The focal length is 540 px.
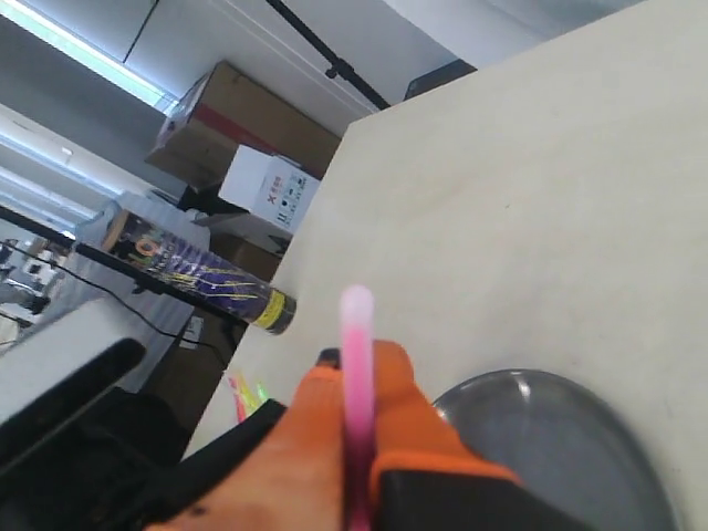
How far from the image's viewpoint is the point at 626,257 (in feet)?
1.367

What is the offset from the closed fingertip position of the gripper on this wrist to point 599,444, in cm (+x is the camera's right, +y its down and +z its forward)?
(15.7, 9.6, 23.5)

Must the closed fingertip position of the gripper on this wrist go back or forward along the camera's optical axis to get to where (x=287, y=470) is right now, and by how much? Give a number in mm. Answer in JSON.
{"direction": "back", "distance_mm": 49}

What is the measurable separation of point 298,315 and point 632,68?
0.516 meters

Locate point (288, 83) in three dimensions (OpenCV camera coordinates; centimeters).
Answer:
(-19.6, -48.2, 165.4)

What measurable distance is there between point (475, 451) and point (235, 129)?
1.397 metres

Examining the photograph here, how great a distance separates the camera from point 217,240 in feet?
5.552

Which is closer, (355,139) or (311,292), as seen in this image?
(311,292)

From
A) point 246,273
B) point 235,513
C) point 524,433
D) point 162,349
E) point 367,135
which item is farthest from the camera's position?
point 162,349

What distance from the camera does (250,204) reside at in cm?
148.3

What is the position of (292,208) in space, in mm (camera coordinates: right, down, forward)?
(-172, -98, 1549)

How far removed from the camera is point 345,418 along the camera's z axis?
8.7 centimetres

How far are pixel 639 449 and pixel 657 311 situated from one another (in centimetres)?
9.6

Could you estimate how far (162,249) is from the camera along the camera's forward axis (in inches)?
27.11

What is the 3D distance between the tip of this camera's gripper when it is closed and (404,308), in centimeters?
48.8

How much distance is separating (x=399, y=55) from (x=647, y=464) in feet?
3.659

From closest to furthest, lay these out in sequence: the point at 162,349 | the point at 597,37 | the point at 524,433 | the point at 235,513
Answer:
the point at 235,513, the point at 524,433, the point at 597,37, the point at 162,349

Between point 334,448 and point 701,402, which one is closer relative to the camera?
point 334,448

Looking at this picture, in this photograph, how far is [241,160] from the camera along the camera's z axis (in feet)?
4.928

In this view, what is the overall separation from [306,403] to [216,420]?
31.51 inches

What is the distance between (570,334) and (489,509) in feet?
1.281

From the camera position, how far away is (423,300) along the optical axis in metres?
0.585

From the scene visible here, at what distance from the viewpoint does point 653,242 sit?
40.5 centimetres

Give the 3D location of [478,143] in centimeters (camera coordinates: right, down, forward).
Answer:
(15.0, -11.9, 65.6)

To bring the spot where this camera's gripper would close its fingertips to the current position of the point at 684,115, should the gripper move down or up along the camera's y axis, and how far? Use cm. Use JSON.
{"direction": "up", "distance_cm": 13.6}

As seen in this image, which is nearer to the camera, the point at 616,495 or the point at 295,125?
the point at 616,495

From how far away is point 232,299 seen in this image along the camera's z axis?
751mm
